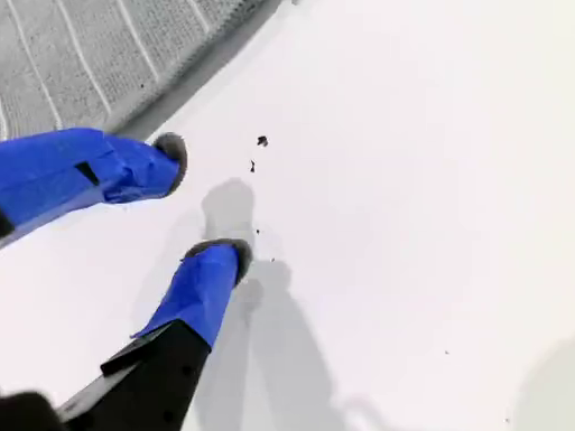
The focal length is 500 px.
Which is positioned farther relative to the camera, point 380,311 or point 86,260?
point 86,260

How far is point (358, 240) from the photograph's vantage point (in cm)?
15.5

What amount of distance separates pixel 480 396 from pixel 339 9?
4.79 inches

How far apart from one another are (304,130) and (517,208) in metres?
0.07

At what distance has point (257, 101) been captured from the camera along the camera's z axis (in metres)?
0.18

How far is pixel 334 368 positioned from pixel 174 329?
0.231 feet

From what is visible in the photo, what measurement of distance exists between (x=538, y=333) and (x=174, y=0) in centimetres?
16.7

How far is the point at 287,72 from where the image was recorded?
0.562 ft

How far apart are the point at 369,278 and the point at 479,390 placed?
40 millimetres

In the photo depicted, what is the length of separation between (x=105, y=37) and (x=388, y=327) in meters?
0.16

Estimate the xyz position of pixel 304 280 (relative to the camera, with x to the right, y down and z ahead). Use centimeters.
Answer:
(0.5, 2.1, 16.4)

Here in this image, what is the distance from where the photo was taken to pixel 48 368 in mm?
221

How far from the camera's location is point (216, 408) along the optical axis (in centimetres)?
17.9

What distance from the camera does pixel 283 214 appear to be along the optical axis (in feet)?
0.55

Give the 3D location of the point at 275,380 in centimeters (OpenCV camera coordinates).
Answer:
(-0.4, 5.3, 16.7)

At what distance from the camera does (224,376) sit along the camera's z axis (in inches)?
6.99

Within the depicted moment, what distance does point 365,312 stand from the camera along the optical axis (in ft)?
0.50

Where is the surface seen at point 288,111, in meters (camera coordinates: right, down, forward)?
(0.000, -0.035, 0.170)

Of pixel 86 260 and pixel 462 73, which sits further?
pixel 86 260

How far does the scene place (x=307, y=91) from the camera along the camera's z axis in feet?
0.55
